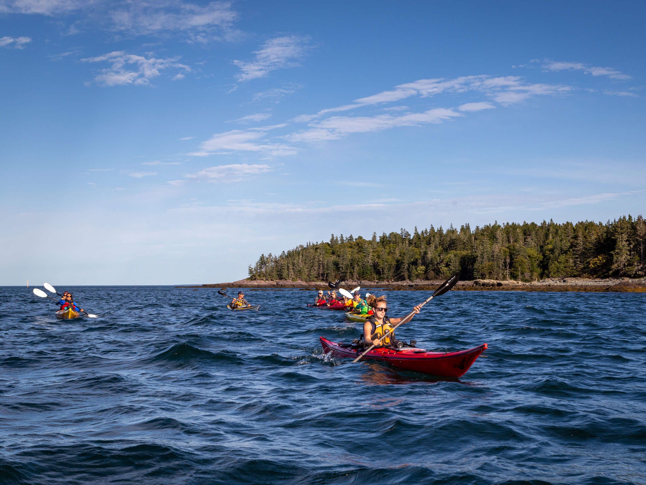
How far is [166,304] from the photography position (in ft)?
169

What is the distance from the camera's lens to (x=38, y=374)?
483 inches

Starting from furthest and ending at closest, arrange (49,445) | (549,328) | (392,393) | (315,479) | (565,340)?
(549,328)
(565,340)
(392,393)
(49,445)
(315,479)

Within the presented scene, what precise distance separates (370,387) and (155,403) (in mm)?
4501

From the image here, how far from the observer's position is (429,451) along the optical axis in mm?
6586

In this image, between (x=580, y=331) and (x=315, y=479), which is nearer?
(x=315, y=479)

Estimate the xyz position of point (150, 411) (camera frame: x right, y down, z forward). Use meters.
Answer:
(-3.15, 3.09, 8.56)

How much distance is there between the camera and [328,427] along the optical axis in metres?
7.67

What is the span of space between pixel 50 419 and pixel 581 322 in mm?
24153

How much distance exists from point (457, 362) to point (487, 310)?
93.0 ft

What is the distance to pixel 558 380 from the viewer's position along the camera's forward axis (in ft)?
34.1

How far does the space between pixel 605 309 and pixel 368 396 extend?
33.7 metres

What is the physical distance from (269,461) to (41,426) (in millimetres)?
4288

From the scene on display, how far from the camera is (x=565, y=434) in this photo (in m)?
7.07

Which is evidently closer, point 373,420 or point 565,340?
point 373,420

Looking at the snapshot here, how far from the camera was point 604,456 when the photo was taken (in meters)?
6.20

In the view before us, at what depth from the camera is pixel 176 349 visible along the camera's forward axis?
15.3 meters

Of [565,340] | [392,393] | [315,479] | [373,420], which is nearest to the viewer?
[315,479]

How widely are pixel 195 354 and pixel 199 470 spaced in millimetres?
9372

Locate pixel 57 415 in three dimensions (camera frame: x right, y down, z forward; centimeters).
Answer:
(-476, 311, 841)

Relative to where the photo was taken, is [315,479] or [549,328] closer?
[315,479]

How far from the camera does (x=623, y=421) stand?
7.59 meters

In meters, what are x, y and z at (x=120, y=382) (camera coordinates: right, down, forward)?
(-4.82, 3.32, 11.14)
